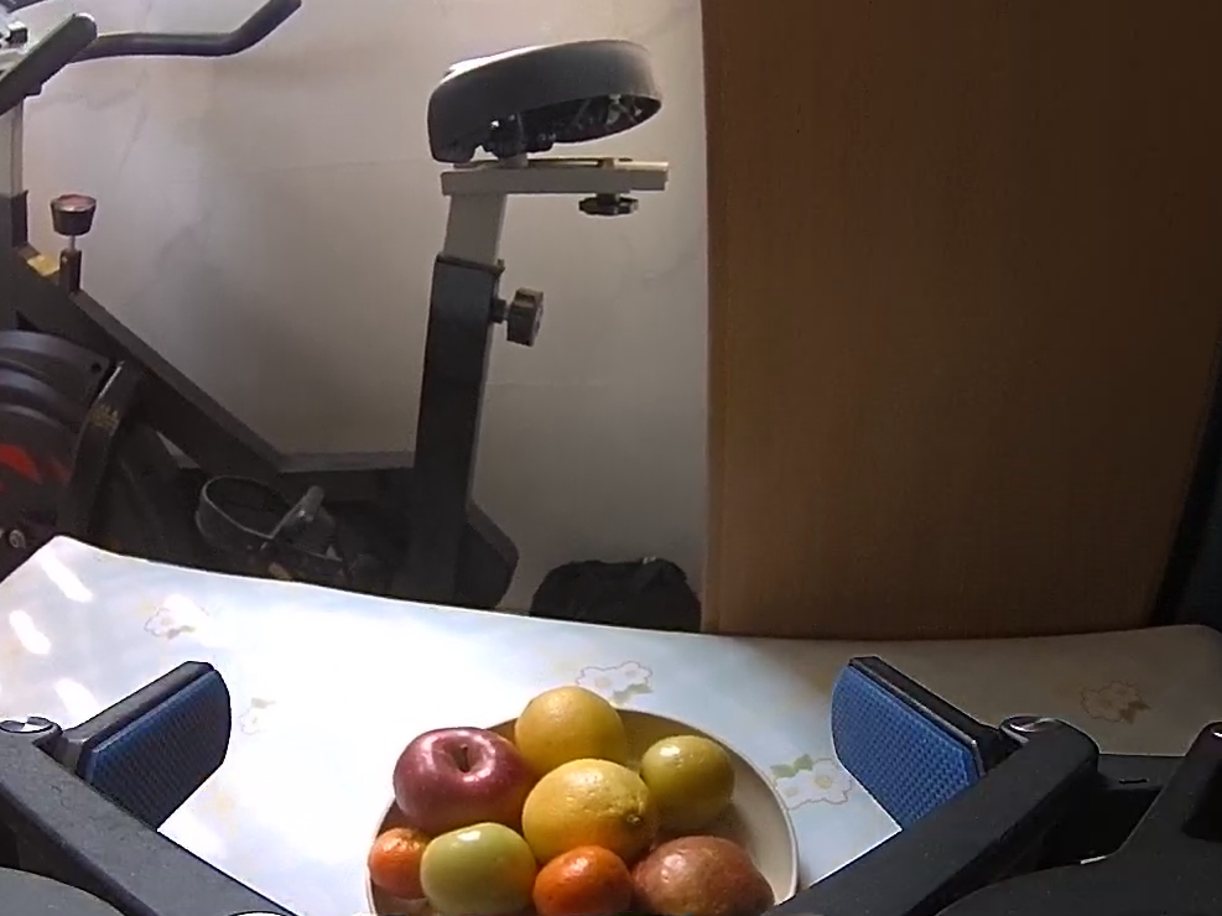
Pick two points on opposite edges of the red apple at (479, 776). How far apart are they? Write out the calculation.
True span: about 6.5 cm
Edges: (394, 786), (534, 771)
Span in pixels = sqrt((534 - 394)^2 + (786 - 771)^2) = 141 px
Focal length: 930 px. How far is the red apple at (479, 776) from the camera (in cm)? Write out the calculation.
Depth = focal length * true span / span in pixels = 930 * 6.5 / 141 = 42.9 cm
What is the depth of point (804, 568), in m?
0.557
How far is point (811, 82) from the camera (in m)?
0.423
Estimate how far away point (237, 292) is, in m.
1.243
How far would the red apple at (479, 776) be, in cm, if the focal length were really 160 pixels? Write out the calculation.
Depth = focal length * true span / span in pixels = 160 * 6.5 / 141 = 7.4 cm
